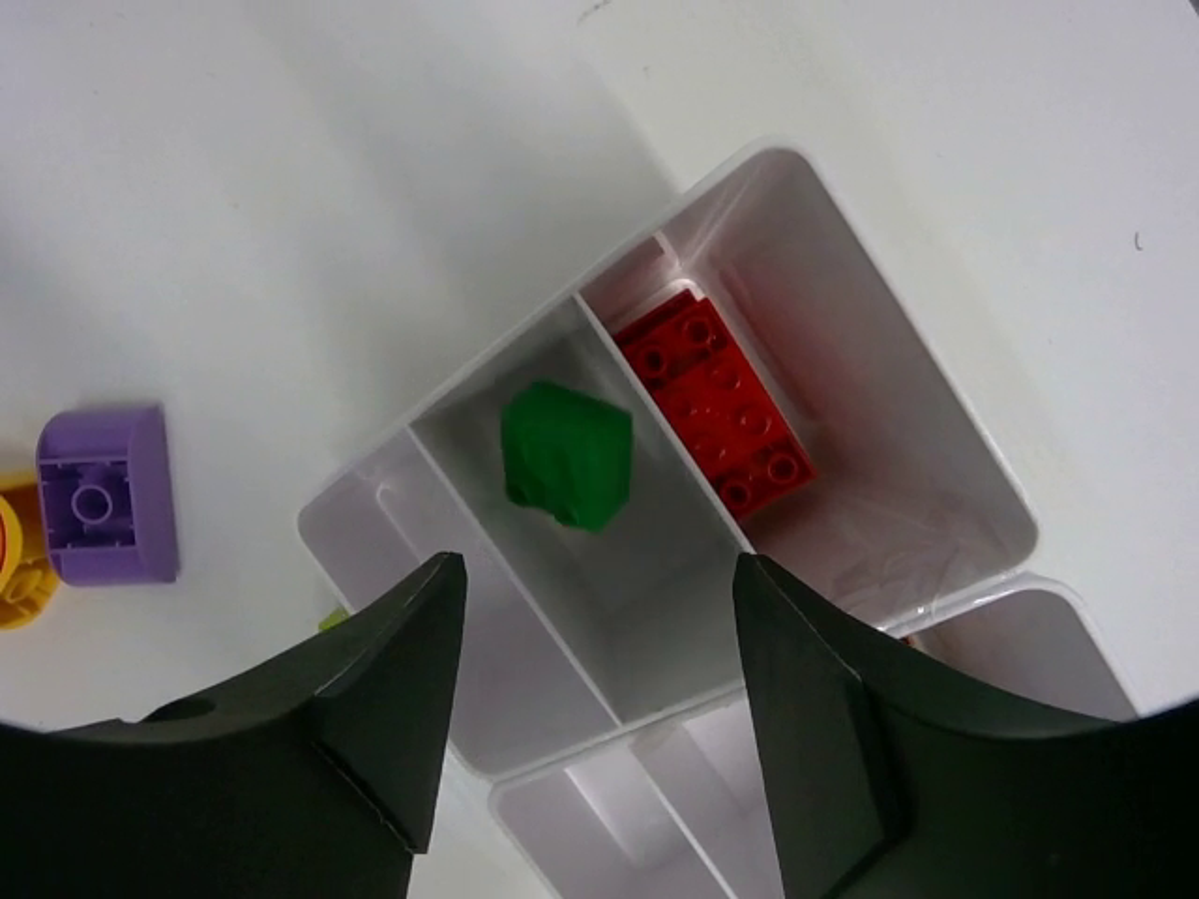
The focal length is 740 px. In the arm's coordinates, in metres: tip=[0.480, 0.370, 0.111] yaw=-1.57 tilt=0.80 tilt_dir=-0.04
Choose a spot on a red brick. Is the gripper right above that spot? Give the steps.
Red brick: pixel (716, 403)
Going straight down, the gripper lands at: (594, 526)
Error right in the image: about 0.038 m
Error up in the image: about 0.033 m
Image right, in the arm's axes = (cos(yaw), sin(yaw)) = (cos(-1.57), sin(-1.57)) = (0.001, -1.000)
Image up, in the arm's axes = (-sin(yaw), cos(yaw)) = (1.000, 0.001)
Move = error right * image right + error up * image up = 0.038 * (0.001, -1.000) + 0.033 * (1.000, 0.001) = (0.033, -0.038) m
Goal = tip + move = (0.480, 0.370) + (0.033, -0.038) = (0.513, 0.332) m
Length of the move = sqrt(0.033^2 + (-0.038)^2) = 0.050 m
Lined up (within 0.02 m)? 0.050 >= 0.02, so no
